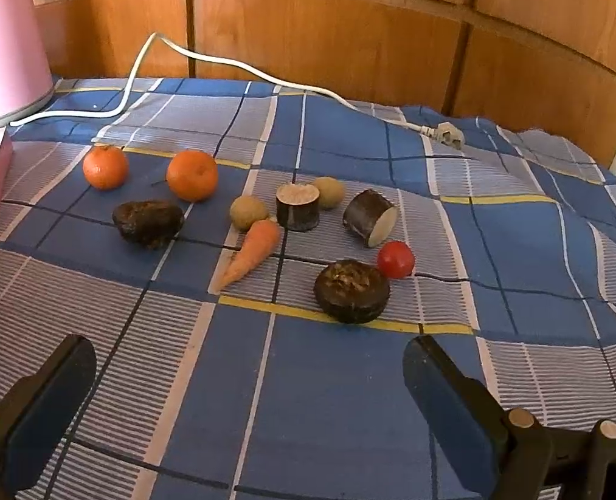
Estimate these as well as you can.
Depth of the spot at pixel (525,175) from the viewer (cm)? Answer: It's 40.8 centimetres away.
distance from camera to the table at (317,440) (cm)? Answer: Somewhere near 16.3 centimetres.
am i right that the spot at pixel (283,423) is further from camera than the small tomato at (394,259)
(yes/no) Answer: No.
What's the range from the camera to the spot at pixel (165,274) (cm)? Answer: It's about 22.7 centimetres away.
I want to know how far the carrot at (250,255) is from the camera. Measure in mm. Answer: That's 237 millimetres.
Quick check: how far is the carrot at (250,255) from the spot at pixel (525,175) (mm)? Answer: 368 millimetres
